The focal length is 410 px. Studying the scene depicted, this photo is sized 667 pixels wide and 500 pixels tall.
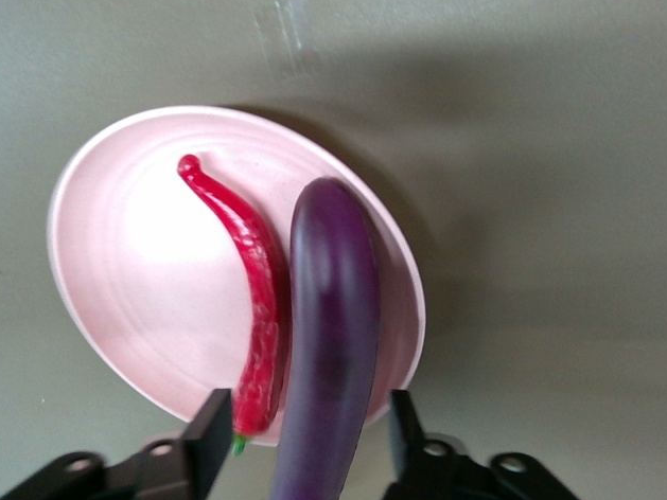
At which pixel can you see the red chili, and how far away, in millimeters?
[258, 302], 206 millimeters

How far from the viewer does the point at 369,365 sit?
0.581ft

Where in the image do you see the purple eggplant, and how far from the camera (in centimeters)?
(333, 314), 16.1 centimeters

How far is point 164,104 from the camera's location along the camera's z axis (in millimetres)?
197

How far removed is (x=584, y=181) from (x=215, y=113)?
15.7cm

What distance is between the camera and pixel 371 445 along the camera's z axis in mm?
272

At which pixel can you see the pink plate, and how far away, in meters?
(133,270), 0.235 meters

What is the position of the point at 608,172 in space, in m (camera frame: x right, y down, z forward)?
(0.114, -0.032, 0.168)

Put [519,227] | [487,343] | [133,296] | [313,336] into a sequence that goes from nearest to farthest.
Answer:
[313,336]
[519,227]
[487,343]
[133,296]

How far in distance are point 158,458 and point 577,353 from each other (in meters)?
0.199

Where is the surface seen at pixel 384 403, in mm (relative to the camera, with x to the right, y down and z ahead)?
(27, 82, 218)

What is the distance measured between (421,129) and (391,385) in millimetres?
128

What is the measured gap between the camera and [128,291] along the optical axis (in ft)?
0.791

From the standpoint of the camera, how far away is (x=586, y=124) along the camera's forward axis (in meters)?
0.162

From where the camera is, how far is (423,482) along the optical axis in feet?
0.307

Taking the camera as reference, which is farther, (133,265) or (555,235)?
(133,265)

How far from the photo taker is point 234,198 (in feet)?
0.637

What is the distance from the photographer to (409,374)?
0.671ft

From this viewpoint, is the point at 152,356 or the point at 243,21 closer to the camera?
the point at 243,21

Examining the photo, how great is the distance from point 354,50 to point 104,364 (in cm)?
27.6
